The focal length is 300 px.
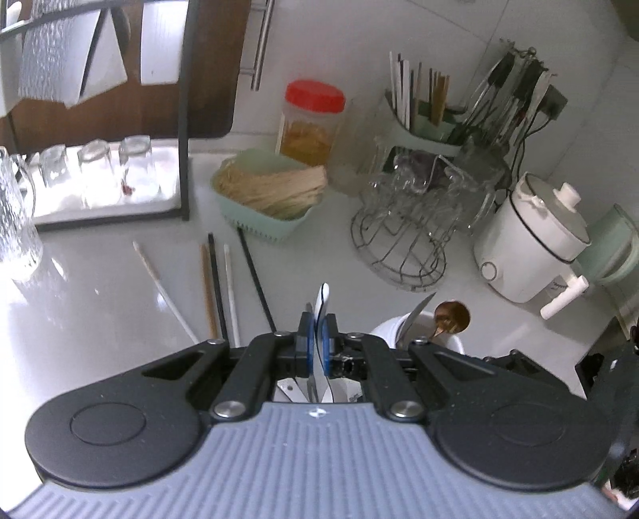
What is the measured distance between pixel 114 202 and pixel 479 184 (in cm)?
55.8

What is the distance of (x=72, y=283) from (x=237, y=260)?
0.215 m

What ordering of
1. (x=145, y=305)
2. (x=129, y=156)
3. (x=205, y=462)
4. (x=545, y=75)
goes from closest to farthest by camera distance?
1. (x=205, y=462)
2. (x=145, y=305)
3. (x=129, y=156)
4. (x=545, y=75)

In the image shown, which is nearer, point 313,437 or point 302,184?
point 313,437

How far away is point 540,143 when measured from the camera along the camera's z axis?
2.235ft

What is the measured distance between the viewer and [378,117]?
0.440 m

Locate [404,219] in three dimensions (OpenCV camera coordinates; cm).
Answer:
(14.5, -5.7, 49.7)

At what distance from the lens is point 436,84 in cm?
41.1

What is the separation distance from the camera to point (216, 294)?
319mm

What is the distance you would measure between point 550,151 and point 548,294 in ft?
1.806

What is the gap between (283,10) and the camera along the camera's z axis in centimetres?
32.2

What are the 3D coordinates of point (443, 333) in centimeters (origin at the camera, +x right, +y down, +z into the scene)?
(10.0, 6.5, 22.3)

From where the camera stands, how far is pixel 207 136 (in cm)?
37.7

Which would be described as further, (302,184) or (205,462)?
(302,184)

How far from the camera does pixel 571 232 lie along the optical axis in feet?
1.065

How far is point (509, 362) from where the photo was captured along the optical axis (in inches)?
7.99

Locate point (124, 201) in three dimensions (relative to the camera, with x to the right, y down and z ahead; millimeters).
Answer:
(-263, -69, 344)

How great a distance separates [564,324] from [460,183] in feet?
1.319

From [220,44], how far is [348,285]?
1.173ft

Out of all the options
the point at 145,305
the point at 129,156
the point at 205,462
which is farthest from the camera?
the point at 129,156

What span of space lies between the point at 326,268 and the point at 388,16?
40.9 centimetres

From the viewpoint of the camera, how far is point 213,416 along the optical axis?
5.6 cm

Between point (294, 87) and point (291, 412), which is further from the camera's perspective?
point (294, 87)
